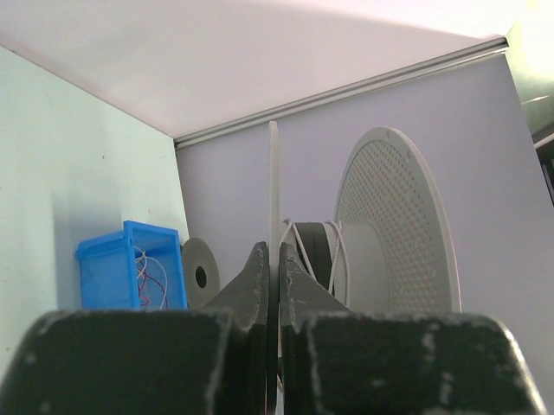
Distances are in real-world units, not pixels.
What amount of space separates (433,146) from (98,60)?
0.808m

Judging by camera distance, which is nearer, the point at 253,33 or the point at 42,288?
the point at 42,288

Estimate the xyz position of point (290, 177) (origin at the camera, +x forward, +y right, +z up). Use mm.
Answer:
(981, 30, 94)

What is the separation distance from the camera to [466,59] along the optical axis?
2.929 ft

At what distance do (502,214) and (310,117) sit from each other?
0.570m

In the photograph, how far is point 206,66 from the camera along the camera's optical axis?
0.709 m

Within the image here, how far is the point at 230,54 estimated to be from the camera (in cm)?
69.1

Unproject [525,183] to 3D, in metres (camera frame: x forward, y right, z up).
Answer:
(0.849, 0.623, 0.067)

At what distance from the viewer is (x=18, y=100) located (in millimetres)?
529

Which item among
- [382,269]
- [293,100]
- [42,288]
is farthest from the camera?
[293,100]

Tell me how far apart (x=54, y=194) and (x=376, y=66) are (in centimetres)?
78.4

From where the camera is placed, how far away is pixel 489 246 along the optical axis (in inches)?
33.41

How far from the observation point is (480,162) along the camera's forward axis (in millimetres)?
877

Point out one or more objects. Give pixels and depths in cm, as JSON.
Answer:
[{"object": "blue bin", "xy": [108, 268], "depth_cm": 54.8}]

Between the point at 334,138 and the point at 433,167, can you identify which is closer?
the point at 433,167

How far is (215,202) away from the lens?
1.025 m

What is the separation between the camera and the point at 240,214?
1004 millimetres

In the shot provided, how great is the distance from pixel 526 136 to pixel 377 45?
18.05 inches
